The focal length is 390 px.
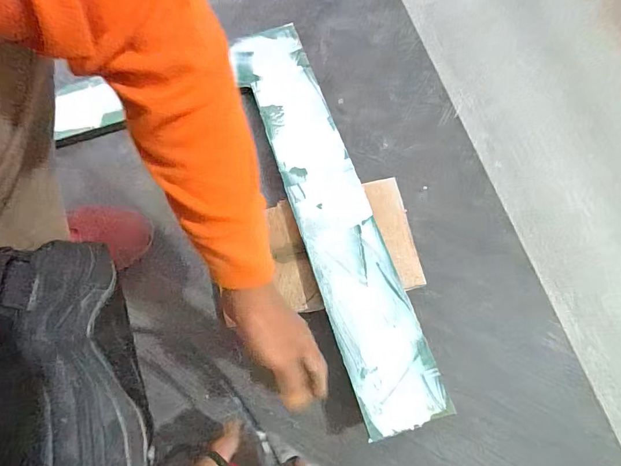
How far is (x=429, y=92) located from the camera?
629mm

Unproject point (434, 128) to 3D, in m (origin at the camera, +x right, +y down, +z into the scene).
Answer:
(0.192, -0.163, 0.607)

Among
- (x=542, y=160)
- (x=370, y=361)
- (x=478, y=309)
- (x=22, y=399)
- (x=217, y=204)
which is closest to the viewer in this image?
(x=22, y=399)

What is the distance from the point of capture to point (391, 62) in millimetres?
650

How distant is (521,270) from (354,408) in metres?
0.296

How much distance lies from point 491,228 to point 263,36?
47.5 centimetres

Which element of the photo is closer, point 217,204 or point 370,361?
point 217,204

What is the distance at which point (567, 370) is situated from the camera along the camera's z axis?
502 millimetres

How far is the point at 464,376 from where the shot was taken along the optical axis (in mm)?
499

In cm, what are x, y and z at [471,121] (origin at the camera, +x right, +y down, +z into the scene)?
(25.0, -17.4, 60.8)

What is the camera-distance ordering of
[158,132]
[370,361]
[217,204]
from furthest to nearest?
[370,361]
[217,204]
[158,132]

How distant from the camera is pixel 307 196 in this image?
536 millimetres

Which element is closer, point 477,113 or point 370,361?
point 370,361

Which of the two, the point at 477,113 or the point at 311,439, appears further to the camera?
the point at 477,113

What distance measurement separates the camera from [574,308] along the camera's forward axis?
0.531 meters

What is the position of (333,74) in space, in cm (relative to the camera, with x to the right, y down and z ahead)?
(3.7, -25.9, 64.1)

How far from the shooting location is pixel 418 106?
623mm

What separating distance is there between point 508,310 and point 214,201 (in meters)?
0.437

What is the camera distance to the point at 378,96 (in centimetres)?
62.4

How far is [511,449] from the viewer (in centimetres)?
47.9

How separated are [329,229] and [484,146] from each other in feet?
0.926

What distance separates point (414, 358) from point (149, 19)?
0.412m

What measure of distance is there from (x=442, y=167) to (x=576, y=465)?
413 millimetres
